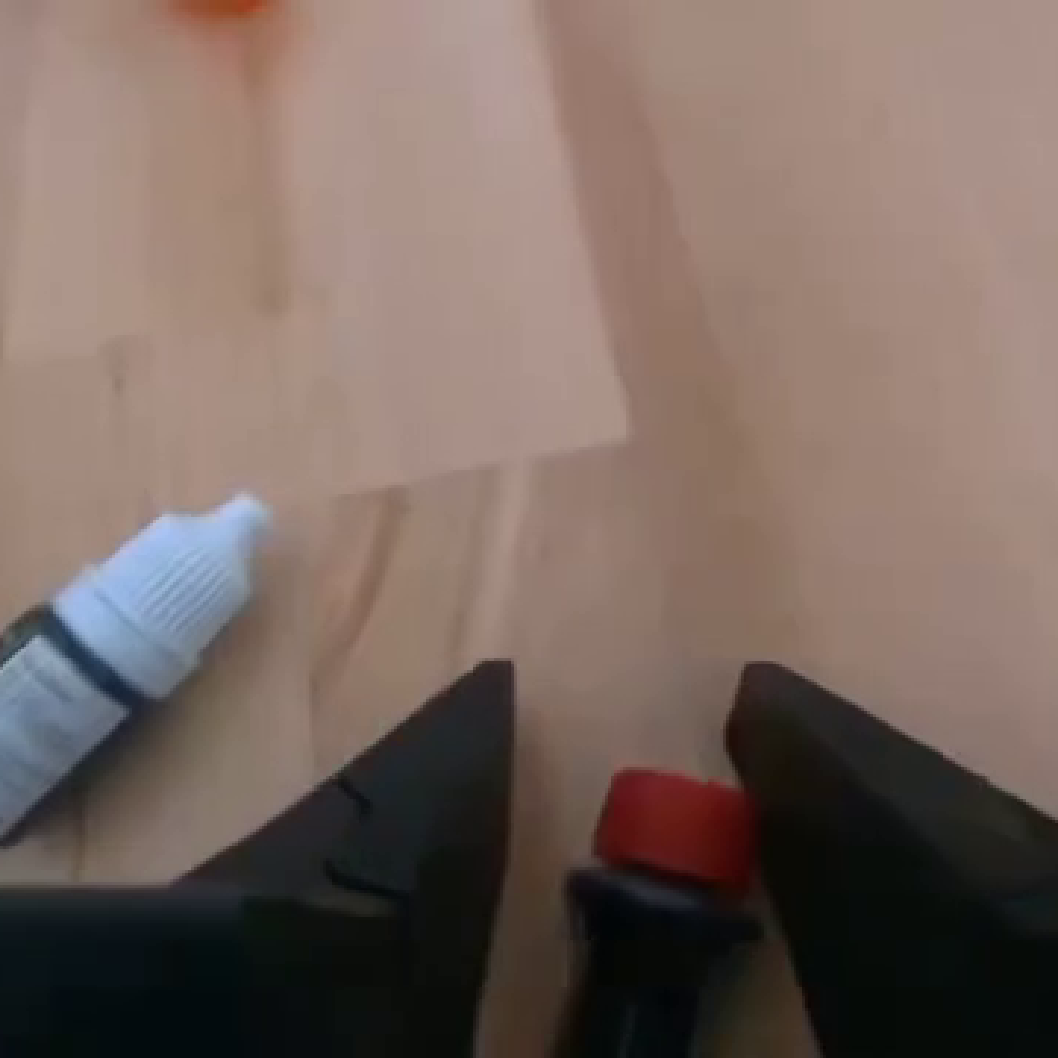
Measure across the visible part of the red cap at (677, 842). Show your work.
True size ~ 1.0 cm
Opposite edges: (669, 880), (693, 777)
Size in pixels = sqrt((693 - 669)**2 + (880 - 777)**2) = 106 px
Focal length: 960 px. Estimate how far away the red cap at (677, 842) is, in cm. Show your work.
Distance from the camera = focal length * true size / size in pixels = 960 * 1.0 / 106 = 9.1 cm
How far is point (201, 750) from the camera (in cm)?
12.4
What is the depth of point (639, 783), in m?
0.098
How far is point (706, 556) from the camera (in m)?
0.115
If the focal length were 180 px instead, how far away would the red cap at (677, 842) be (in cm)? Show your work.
Distance from the camera = focal length * true size / size in pixels = 180 * 1.0 / 106 = 1.7 cm
